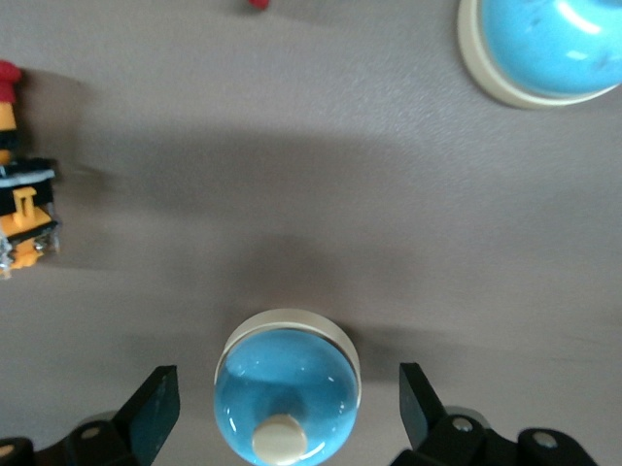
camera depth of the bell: 13.7 cm
